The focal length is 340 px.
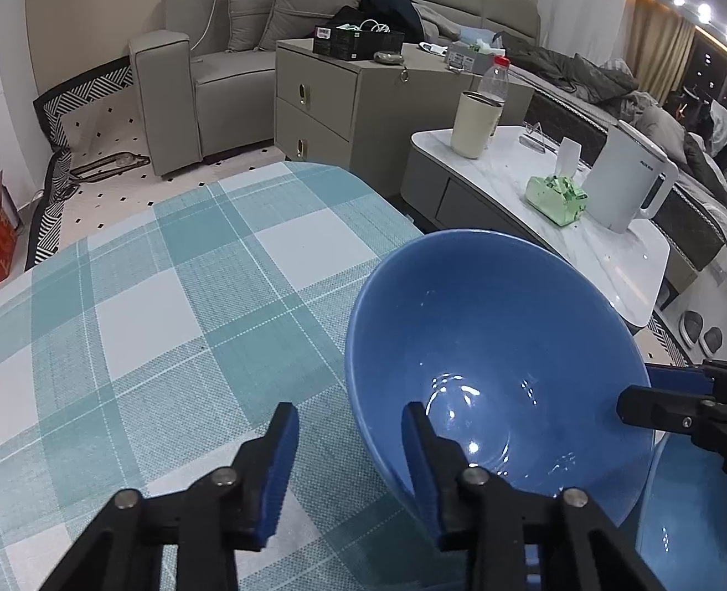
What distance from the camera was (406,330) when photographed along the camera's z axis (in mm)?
177

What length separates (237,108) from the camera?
40.00 inches

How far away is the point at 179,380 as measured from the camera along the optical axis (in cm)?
19.0

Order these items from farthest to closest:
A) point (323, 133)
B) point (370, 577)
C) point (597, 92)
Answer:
1. point (597, 92)
2. point (323, 133)
3. point (370, 577)

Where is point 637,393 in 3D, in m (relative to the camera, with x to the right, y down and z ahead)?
(0.134, 0.044, 0.120)

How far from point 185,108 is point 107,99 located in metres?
0.82

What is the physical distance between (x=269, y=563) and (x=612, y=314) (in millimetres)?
238

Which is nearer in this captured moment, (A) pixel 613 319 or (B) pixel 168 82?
(A) pixel 613 319

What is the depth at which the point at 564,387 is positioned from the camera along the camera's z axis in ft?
0.58

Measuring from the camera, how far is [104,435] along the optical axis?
0.15 meters

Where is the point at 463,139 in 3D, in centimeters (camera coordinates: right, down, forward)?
(20.2, -31.7, 61.4)

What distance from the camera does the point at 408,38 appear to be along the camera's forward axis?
114.3 cm

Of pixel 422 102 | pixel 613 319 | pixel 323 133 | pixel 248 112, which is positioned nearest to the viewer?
pixel 613 319

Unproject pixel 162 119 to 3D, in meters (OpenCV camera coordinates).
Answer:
(-0.656, -0.604, 0.878)

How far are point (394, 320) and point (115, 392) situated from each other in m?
0.18

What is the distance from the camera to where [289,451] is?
0.10 meters

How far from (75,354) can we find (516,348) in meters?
0.31

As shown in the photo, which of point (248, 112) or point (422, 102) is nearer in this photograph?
point (422, 102)

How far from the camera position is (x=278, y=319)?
23.0 centimetres

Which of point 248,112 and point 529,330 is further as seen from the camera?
point 248,112

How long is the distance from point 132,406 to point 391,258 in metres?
0.18

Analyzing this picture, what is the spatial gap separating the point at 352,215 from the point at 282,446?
0.25 m

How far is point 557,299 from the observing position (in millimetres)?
184
